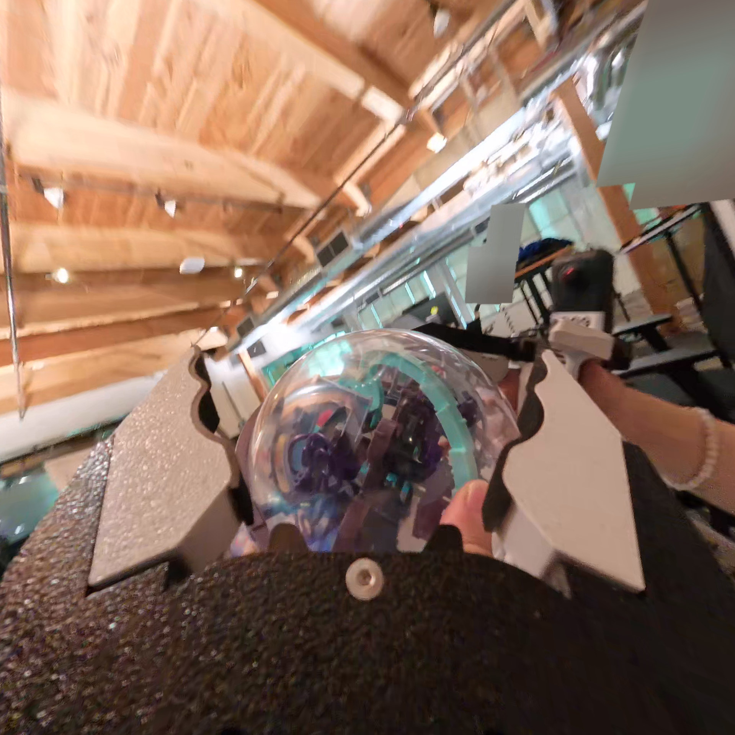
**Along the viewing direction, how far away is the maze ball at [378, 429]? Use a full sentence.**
Relative to the camera, the maze ball at [378, 429] sits at a depth of 0.5 ft.

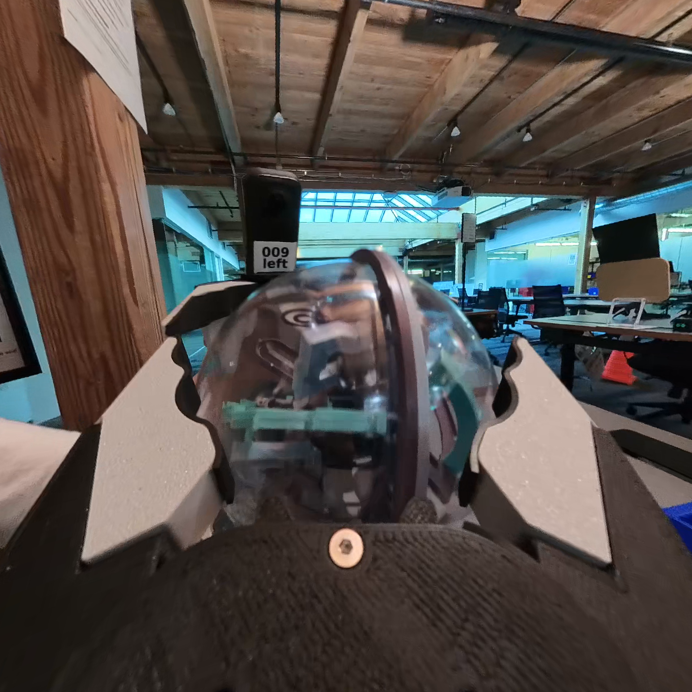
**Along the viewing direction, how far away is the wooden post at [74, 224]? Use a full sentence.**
Relative to the camera, the wooden post at [74, 224] sits at a depth of 1.8 ft.

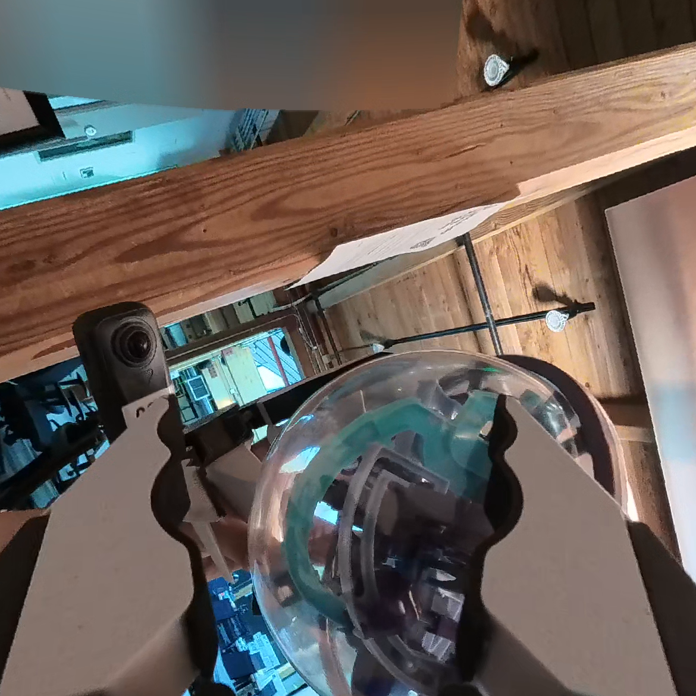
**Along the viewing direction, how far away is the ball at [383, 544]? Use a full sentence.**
Relative to the camera, the ball at [383, 544] sits at a depth of 0.5 ft.

